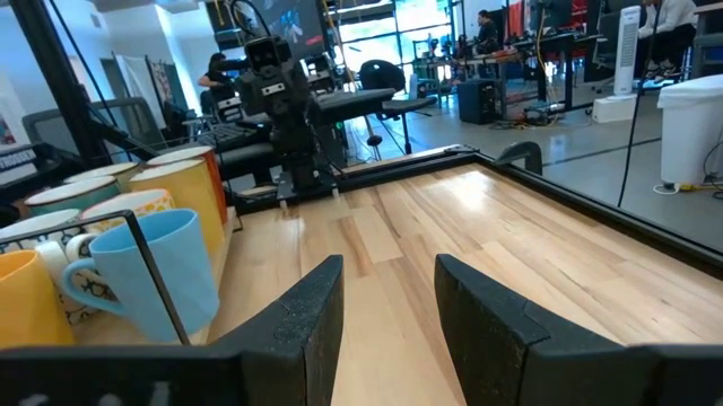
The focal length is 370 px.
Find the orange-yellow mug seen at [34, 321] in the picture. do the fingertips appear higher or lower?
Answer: Higher.
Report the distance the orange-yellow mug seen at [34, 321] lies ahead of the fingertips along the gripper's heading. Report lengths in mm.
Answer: Approximately 144 mm.
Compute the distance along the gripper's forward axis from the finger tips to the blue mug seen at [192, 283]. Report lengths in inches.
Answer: Approximately 6.8 in.
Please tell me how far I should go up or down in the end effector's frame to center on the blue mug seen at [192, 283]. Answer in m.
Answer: 0.117 m down.
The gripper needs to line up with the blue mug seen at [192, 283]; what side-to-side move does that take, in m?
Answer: 0.156 m left.
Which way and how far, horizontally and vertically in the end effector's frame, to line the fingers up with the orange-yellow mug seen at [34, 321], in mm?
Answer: 274 mm left / 135 mm down.
